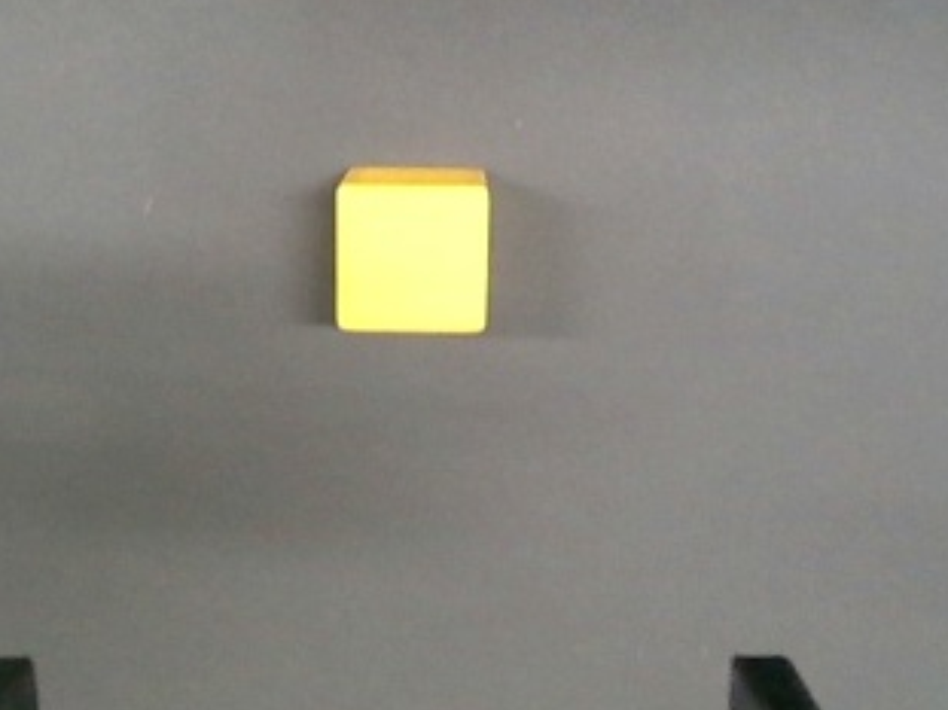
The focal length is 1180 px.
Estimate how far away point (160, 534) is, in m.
0.466
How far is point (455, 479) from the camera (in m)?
0.460
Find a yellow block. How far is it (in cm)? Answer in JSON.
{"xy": [413, 223], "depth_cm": 38.9}
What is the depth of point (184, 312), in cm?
44.7
